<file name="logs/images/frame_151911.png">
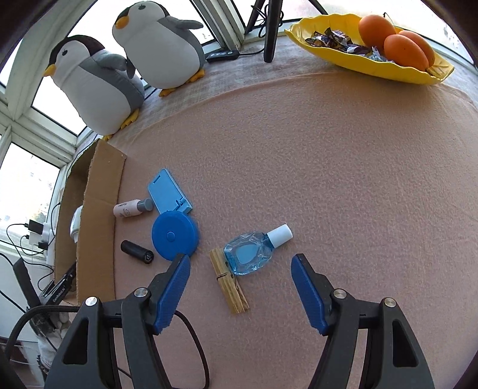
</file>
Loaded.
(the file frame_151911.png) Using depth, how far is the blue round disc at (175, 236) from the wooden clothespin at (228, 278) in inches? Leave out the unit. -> 2.5
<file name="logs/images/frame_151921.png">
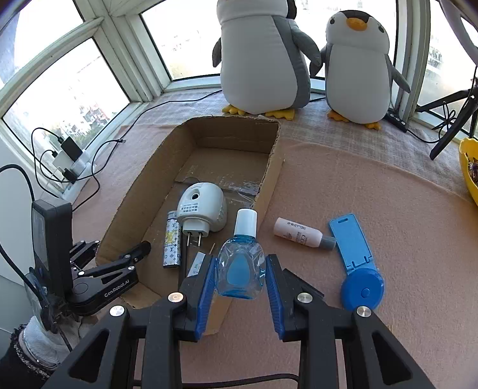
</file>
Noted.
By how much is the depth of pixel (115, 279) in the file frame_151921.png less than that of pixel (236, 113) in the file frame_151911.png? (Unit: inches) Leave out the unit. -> 2.2
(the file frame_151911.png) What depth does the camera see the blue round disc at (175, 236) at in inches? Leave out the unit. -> 6.5
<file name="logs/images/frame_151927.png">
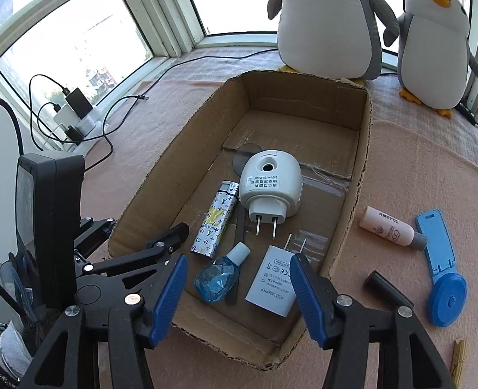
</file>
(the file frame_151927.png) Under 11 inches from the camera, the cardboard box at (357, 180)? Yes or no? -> Yes
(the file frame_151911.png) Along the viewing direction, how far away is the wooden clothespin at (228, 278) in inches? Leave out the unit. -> 5.6
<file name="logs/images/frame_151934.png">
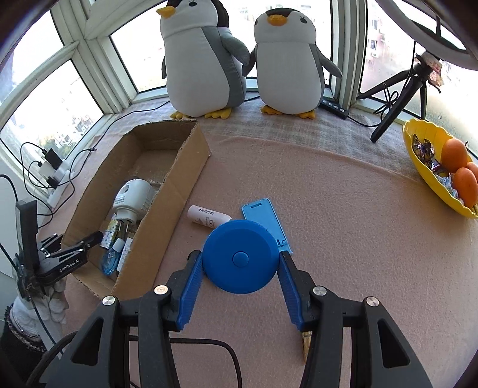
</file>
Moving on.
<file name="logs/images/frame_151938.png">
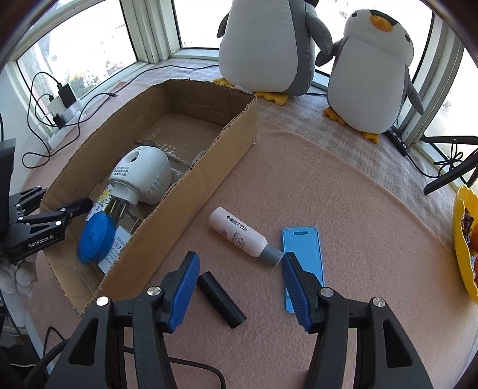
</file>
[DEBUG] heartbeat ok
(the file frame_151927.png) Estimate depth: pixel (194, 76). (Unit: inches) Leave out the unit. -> 16.2
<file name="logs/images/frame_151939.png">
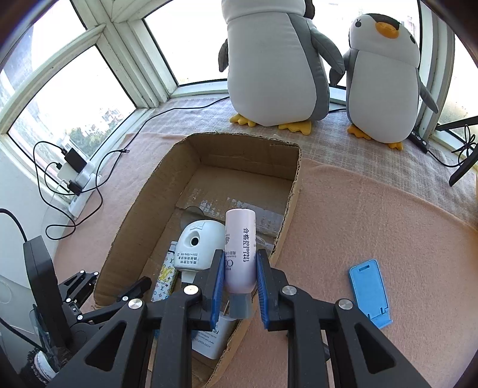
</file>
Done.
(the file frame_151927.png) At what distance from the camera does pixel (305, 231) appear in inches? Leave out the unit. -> 7.4
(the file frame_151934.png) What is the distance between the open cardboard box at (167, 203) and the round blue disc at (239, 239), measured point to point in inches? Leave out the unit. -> 5.0
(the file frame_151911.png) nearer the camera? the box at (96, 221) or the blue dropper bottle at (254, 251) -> blue dropper bottle
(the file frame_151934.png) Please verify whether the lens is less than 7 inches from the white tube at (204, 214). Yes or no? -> No
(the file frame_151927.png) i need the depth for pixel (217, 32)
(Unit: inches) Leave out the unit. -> 18.7
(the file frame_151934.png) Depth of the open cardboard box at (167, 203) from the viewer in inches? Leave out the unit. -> 8.0
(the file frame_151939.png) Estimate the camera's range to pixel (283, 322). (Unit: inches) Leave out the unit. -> 2.5
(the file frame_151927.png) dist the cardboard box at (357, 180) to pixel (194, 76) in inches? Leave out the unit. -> 15.9
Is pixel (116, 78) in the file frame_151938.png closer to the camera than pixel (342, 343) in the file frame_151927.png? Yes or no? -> No
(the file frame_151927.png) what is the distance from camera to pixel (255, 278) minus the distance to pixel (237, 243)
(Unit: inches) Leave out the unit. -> -1.6
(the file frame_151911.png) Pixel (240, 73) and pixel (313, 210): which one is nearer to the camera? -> pixel (313, 210)
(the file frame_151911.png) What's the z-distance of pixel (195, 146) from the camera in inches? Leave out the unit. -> 8.4
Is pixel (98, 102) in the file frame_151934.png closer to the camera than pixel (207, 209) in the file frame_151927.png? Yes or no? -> No
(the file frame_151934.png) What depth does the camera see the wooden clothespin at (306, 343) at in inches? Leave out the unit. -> 5.3
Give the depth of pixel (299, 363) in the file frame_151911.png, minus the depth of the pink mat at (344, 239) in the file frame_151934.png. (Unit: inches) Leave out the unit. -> -3.1
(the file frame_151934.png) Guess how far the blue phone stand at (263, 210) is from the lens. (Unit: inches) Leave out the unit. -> 8.6
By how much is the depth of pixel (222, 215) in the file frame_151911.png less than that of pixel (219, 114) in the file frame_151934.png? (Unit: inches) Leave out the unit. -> 6.5
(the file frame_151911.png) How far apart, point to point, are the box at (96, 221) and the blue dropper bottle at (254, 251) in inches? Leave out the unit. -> 8.5
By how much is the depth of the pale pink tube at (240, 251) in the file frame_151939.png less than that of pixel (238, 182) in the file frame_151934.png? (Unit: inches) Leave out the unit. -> 5.6
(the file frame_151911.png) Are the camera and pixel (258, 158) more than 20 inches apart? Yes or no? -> No
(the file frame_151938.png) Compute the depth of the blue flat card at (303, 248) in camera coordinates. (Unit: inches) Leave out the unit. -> 6.2
